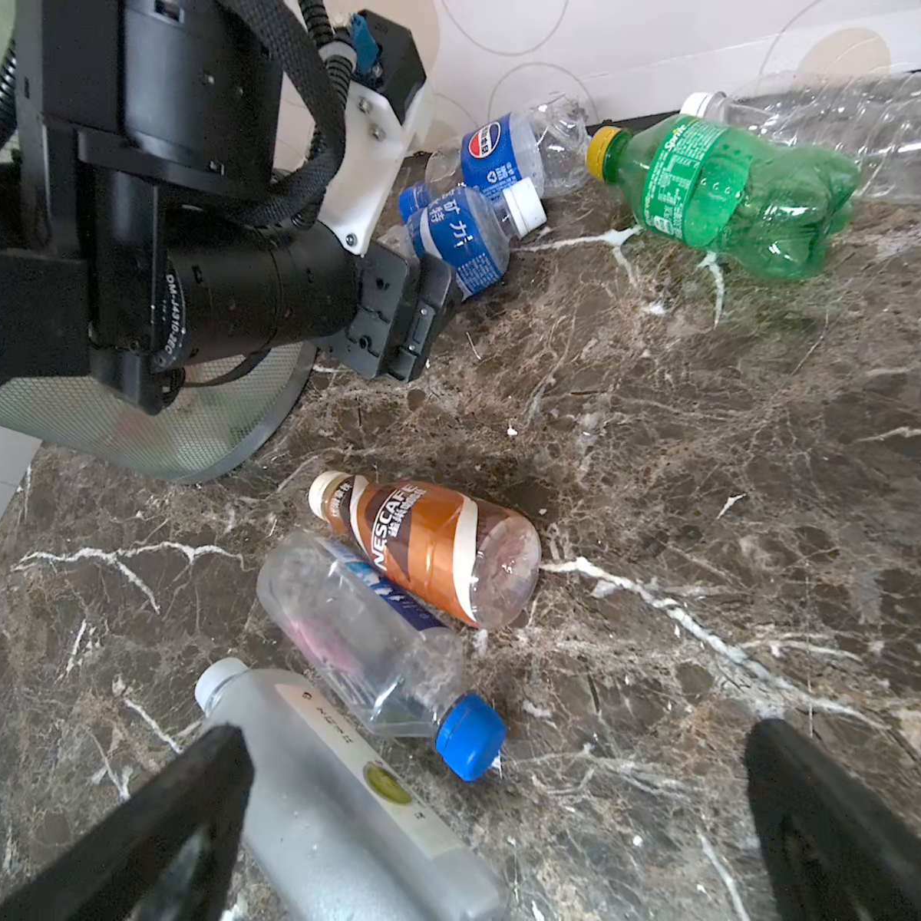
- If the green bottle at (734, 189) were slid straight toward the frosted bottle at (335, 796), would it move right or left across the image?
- left
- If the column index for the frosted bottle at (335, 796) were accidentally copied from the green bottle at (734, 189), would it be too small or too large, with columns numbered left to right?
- too large
